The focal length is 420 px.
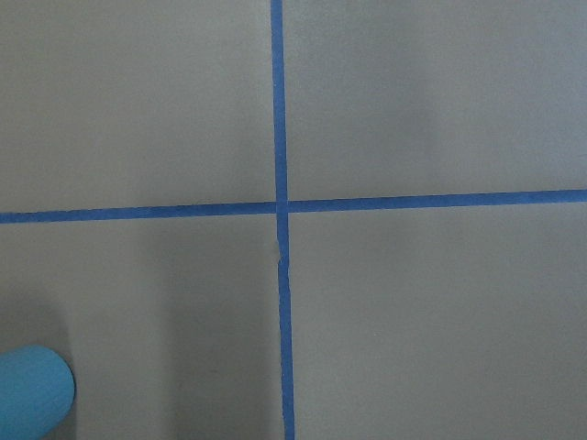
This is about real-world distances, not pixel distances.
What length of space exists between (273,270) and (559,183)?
247 mm

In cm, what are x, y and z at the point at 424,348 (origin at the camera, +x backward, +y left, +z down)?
(-35.1, -10.7, 10.8)

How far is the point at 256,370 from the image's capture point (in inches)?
14.17

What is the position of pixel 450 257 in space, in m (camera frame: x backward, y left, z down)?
(-0.351, -0.129, 0.032)

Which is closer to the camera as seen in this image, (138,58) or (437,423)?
(437,423)

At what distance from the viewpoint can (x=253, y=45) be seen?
36.7 cm

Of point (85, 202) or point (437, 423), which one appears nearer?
point (437, 423)

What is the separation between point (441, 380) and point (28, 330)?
0.360 m

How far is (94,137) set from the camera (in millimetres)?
374

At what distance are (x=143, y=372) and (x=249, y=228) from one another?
155 millimetres

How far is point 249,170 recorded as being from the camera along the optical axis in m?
0.364

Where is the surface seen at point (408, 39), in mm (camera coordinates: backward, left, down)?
(-357, -96, -151)

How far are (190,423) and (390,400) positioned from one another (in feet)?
0.560

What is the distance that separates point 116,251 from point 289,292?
15.6 cm

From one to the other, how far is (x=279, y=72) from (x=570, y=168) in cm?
25.5

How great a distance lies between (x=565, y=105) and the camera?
0.348m

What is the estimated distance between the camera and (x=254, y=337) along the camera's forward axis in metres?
0.361

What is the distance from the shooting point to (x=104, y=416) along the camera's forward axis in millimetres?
370

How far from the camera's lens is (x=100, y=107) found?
14.75 inches

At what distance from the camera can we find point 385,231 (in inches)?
13.99
